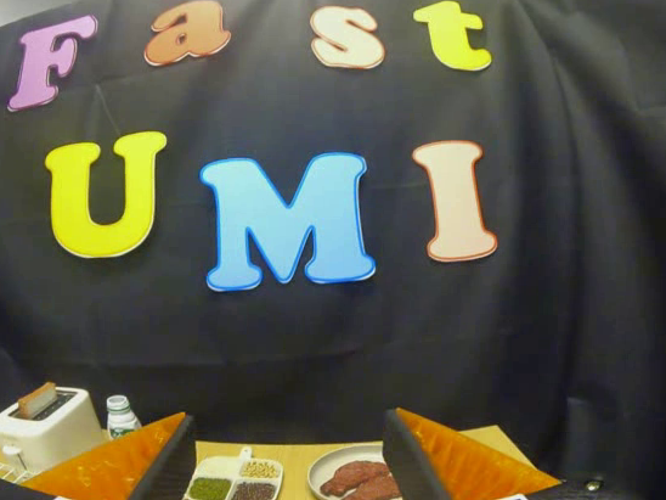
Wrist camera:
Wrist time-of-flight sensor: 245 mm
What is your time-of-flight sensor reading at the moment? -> 245 mm
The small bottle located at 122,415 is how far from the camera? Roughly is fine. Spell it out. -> Fifty-one centimetres.
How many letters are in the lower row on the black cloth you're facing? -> There are three letters in the lower row.
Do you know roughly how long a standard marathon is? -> A marathon is about 42.2 kilometers long.
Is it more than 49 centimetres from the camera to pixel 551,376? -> Yes.
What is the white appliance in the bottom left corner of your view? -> It's a toaster with a slice of bread sticking out of the top.
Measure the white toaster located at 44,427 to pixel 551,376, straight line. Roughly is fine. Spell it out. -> One hundred six centimetres.
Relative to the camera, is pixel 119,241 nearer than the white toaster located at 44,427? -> No.
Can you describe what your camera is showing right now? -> I see a table with a toaster, a bottle, a divided tray of grains or seeds and a dish of meat-like food, in front of a black cloth with colorful letters on it, with my orange and black gripper fingers at the bottom.
